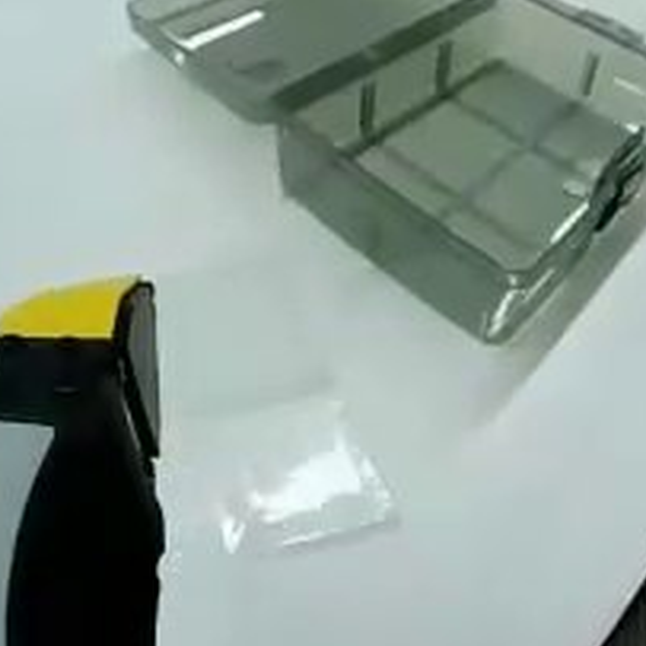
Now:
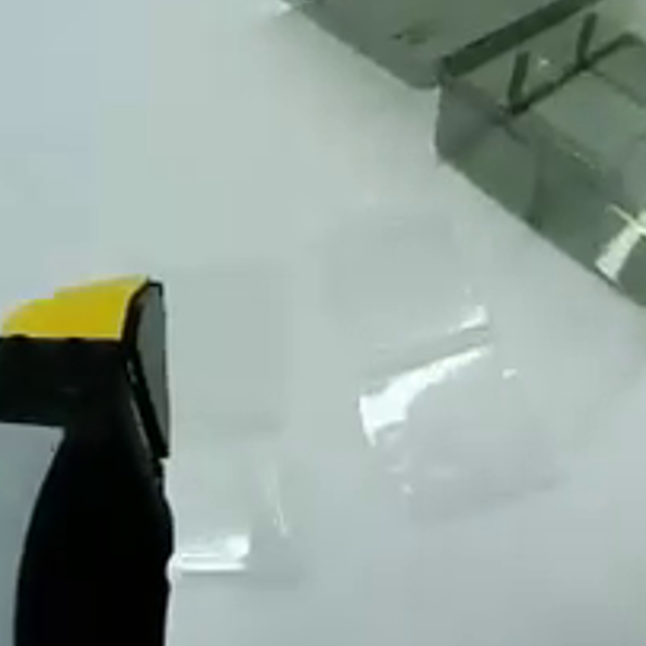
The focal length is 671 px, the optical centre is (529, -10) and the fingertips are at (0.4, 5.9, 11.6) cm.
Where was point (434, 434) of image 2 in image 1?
[270, 477]
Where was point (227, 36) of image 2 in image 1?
[89, 76]
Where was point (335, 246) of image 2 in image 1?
[183, 285]
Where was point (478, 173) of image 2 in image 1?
[323, 210]
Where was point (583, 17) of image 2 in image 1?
[440, 45]
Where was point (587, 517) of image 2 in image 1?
[433, 562]
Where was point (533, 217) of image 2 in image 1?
[376, 255]
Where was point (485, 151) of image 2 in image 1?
[328, 187]
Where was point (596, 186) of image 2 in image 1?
[440, 222]
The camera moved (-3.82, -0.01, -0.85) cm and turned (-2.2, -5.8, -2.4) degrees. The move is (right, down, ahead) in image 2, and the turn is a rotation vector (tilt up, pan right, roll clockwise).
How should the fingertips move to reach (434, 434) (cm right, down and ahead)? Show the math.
Same point in image 1: (270, 477)
Lens distortion: too large to triangulate
Depth by eye: about 17.0 cm
Right of the camera: about -2.9 cm
Down from the camera: about 13.5 cm
From the fingertips = (right, down, depth) - fingertips = (-2.9, 13.5, 17.0) - (0.4, 5.9, 11.6) = (-3.3, 7.6, 5.4) cm
Is that point where the fingertips would close? no
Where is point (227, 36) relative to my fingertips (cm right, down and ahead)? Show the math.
Same point in image 1: (89, 76)
Lens distortion: too large to triangulate
Depth by eye: about 30.9 cm
Right of the camera: about -15.0 cm
Down from the camera: about 2.3 cm
From the fingertips = (right, down, depth) - fingertips = (-15.0, 2.3, 30.9) - (0.4, 5.9, 11.6) = (-15.4, -3.6, 19.3) cm
Is that point where the fingertips would close? no
